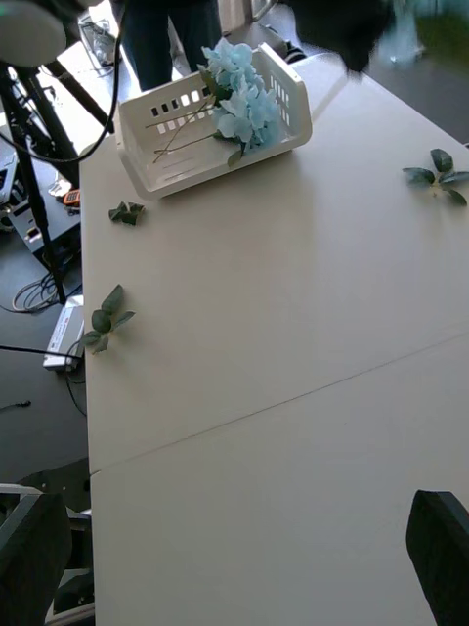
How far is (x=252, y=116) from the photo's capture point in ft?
2.336

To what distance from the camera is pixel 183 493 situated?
0.443 meters

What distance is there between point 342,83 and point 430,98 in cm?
141.5

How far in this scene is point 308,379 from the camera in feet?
1.600

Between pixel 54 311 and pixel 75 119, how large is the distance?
1.720m

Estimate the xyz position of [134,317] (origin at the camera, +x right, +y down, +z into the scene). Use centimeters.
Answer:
(-15.3, 0.5, 62.0)

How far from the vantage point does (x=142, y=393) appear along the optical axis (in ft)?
1.748

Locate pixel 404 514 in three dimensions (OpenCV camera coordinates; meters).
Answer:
(0.175, 0.201, 0.380)

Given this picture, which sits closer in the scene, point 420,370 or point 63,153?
point 420,370

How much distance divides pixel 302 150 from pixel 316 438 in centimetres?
58.4

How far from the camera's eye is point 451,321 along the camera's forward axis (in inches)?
19.14

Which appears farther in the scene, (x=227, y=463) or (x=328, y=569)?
(x=227, y=463)

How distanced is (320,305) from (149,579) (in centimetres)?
39.1

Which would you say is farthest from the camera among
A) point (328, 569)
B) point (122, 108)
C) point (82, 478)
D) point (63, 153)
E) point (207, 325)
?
point (82, 478)

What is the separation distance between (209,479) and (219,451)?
34mm

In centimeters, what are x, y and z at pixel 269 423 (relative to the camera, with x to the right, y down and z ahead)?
(4.8, 13.2, 46.7)

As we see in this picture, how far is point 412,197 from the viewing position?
62.9 centimetres

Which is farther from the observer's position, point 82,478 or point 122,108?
point 82,478

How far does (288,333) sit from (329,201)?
0.278m

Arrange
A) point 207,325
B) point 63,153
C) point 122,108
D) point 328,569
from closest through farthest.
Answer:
point 328,569
point 207,325
point 122,108
point 63,153

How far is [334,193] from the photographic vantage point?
0.678 m

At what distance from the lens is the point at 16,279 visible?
75.33 inches

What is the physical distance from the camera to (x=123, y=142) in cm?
73.3
